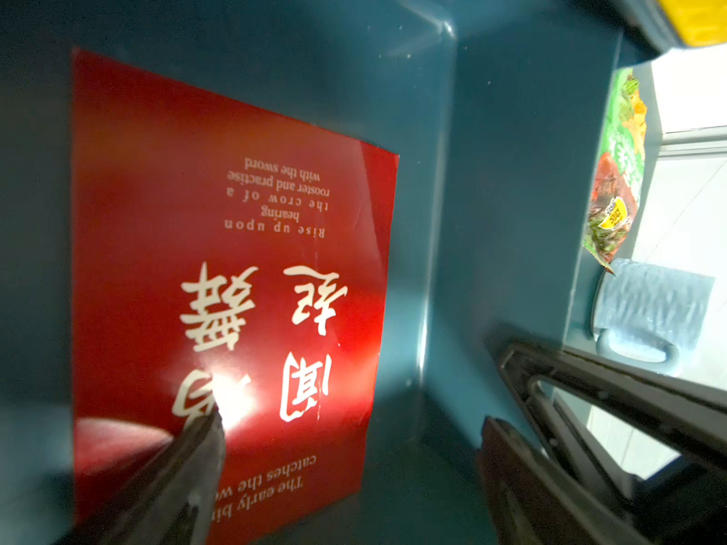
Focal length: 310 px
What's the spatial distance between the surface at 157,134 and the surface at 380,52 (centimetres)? 7.9
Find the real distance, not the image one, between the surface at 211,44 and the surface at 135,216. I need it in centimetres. 4.5
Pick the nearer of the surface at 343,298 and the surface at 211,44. surface at 211,44
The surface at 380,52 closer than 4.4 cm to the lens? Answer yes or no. No
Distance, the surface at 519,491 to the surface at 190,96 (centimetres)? 12.4
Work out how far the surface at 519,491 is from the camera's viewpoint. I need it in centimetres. 7.8
